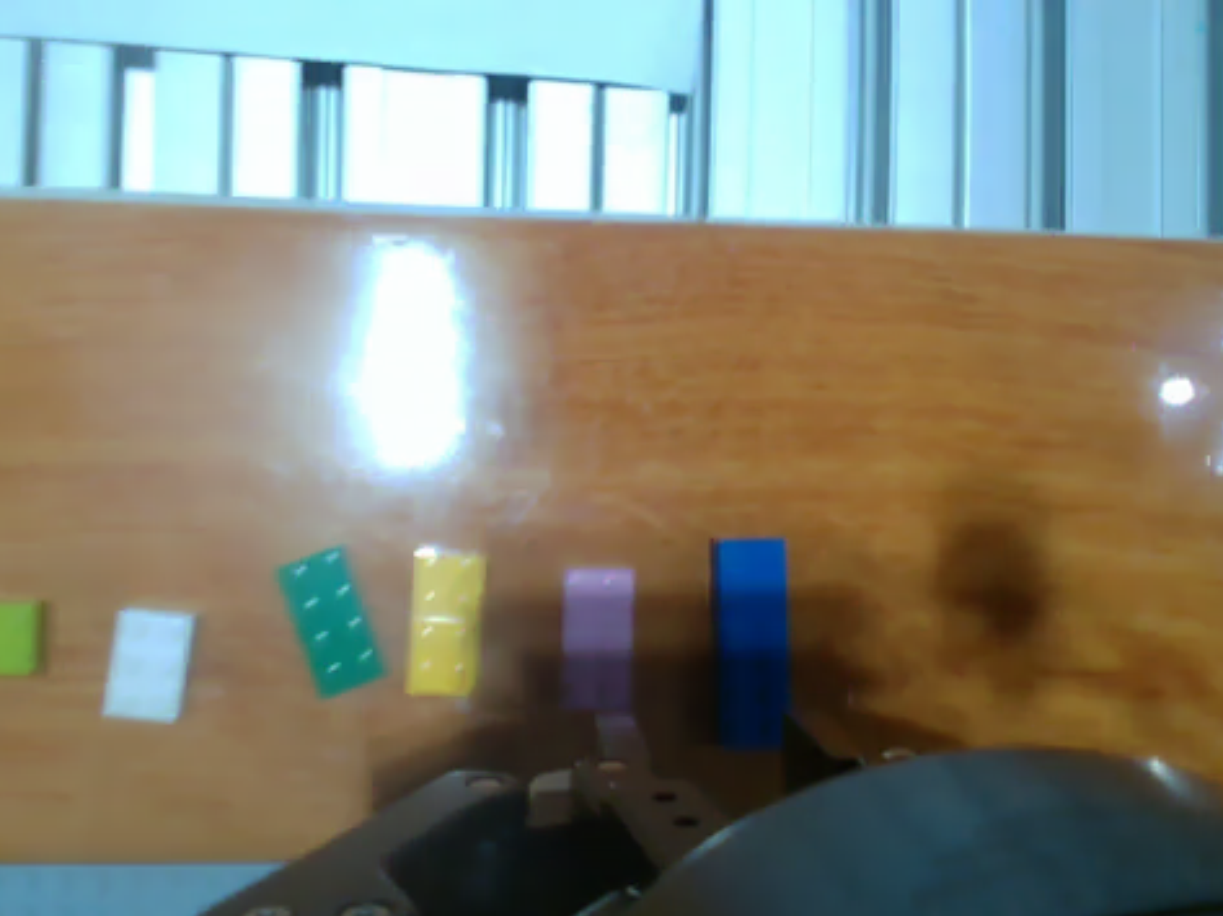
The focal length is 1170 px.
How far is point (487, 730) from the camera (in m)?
0.279
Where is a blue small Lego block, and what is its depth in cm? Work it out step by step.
Location: (745, 560)
Endpoints: (748, 539), (753, 748)
Span in pixels = √((753 - 748)² + (748 - 539)²) = 209 px
Physical span ≈ 4.9 cm
Depth = focal length · physical span / span in pixels = 1170 · 4.9 / 209 = 27.4 cm
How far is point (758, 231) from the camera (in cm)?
28.7
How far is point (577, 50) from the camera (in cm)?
28.9
